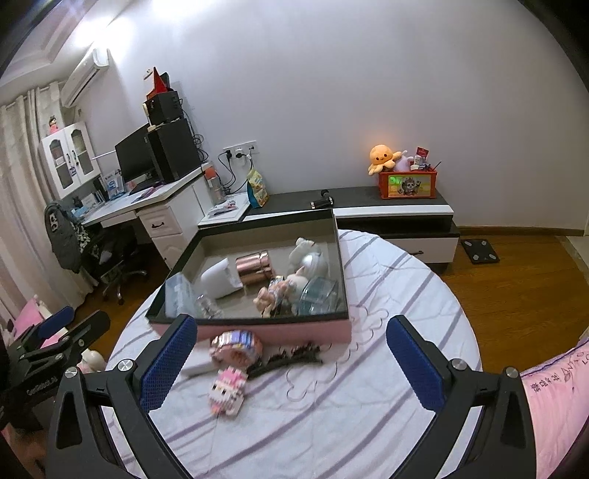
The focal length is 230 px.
Question: From this vantage point, how far off is the rose-gold cylinder? Use cm.
Answer: 34.0

Question: Ignore everything else; how wide is the rose-gold cylinder? Use cm.
Answer: 5.2

Question: Estimate the true distance between the rose-gold cylinder at 254,268 and the orange plush at 383,157. Use cm.
Answer: 104.2

Question: I'd like the distance from the camera to the orange plush. Use cm.
Answer: 105.3

